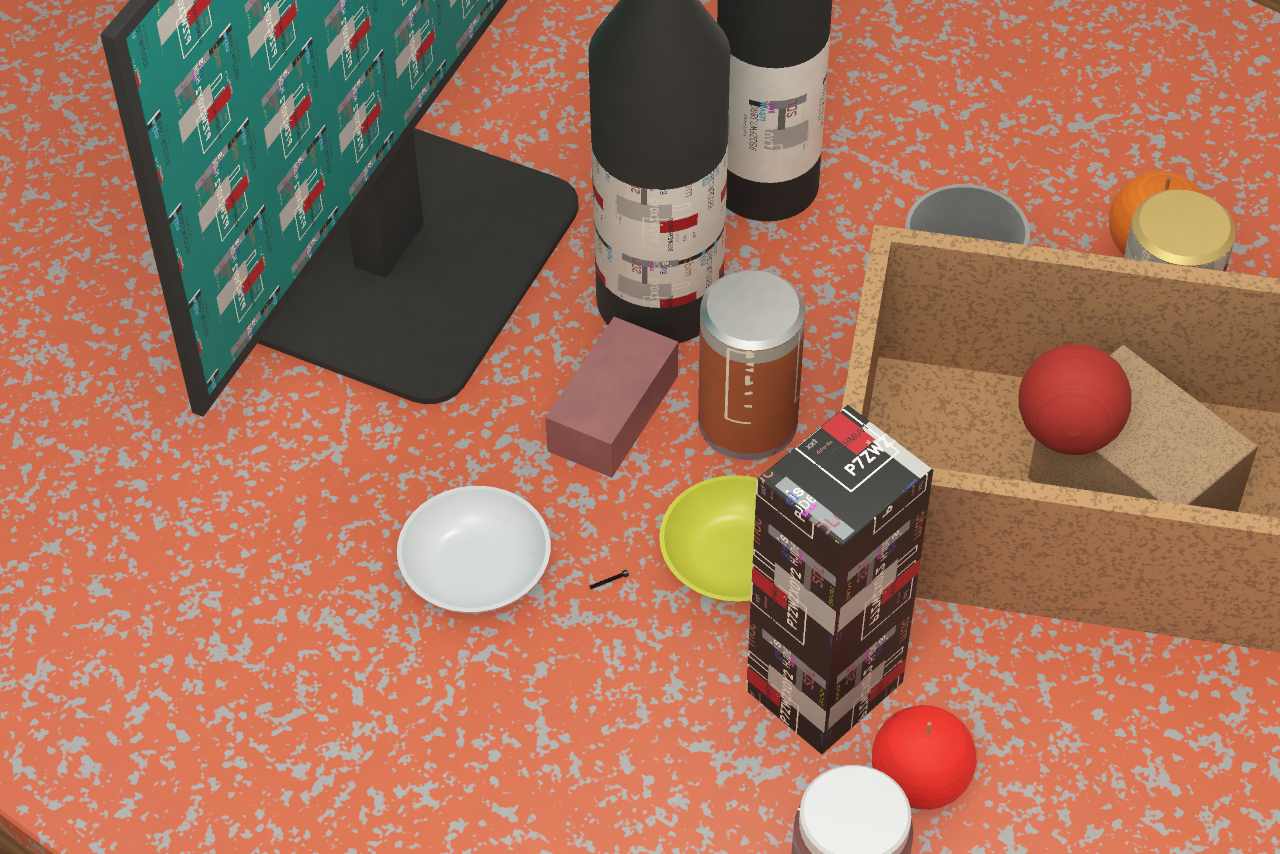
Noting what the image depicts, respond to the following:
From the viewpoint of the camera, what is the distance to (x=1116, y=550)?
58.86 inches

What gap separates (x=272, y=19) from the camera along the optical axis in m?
1.42

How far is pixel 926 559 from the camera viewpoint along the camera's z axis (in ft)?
5.05

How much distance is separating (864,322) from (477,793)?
37.6 centimetres

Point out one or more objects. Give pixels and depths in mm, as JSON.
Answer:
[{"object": "box", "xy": [835, 576], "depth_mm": 1356}, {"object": "monitor", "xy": [306, 155], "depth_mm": 1517}]

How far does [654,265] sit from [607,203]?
0.06 m

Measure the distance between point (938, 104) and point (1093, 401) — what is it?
1.356ft

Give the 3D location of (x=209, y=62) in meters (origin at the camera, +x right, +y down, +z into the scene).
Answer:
(-0.235, -0.199, 1.364)

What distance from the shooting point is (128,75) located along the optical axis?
50.76 inches

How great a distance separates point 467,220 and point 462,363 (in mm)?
130

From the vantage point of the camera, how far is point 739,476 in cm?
160.4

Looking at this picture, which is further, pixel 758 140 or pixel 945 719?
pixel 758 140

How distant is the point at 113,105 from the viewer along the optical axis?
1844 mm

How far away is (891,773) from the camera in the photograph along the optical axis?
1.45 m

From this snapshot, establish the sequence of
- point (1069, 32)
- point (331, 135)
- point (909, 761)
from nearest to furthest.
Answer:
1. point (909, 761)
2. point (331, 135)
3. point (1069, 32)

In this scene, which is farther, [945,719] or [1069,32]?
[1069,32]

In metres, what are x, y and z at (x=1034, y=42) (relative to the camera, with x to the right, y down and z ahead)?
(0.297, -0.289, 1.878)

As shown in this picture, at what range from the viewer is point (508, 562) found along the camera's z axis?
5.206ft
